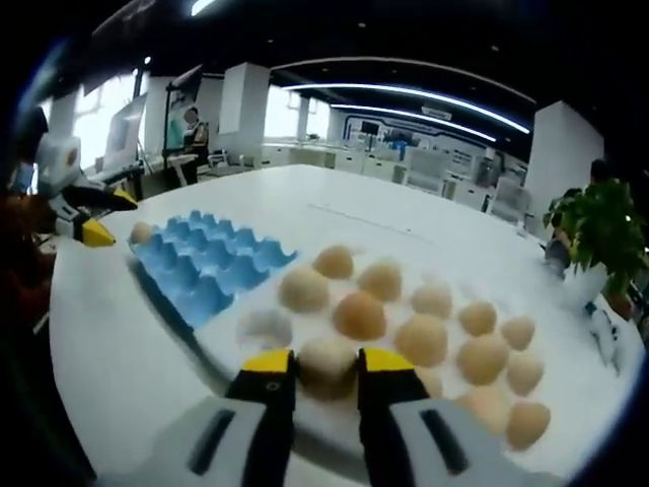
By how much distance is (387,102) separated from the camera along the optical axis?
16.961ft

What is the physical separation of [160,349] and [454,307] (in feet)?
0.909

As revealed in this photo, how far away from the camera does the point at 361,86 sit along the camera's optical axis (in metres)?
3.977

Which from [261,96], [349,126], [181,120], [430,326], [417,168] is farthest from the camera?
[349,126]

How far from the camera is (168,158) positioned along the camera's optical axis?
1.466 m

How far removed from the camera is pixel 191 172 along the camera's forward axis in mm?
1979

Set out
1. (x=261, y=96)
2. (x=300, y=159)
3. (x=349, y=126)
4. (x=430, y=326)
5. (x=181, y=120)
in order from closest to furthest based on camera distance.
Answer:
(x=430, y=326), (x=181, y=120), (x=300, y=159), (x=261, y=96), (x=349, y=126)

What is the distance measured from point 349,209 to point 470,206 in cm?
234.5

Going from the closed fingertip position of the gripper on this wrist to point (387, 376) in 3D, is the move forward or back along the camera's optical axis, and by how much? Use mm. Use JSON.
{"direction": "back", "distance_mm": 53}

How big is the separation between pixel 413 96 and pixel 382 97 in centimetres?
97.3

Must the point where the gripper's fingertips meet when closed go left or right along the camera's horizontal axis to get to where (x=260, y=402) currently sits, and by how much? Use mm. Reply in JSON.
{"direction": "left", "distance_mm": 34}

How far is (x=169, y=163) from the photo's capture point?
58.86 inches

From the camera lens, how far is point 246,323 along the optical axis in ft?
0.476

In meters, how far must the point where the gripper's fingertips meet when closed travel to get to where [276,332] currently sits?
0.051

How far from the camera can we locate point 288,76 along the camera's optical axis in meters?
3.959

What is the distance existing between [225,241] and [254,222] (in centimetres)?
15.5

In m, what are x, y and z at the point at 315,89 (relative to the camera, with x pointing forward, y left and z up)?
(5.036, 0.339, 4.837)

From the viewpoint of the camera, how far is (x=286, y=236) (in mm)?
346

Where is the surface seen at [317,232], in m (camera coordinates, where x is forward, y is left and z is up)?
(0.372, 0.016, 0.032)

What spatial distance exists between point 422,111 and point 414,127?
646mm

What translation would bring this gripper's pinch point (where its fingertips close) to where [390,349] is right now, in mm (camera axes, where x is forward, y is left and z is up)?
(10, -35, -16)

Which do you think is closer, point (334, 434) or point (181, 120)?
point (334, 434)

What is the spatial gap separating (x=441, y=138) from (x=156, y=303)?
7228mm

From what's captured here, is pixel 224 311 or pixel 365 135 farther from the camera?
pixel 365 135

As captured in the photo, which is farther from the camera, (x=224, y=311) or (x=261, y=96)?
(x=261, y=96)

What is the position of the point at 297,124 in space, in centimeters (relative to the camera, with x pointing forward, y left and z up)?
(548.3, 87.8, 377.1)

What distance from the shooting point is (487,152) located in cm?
468.5
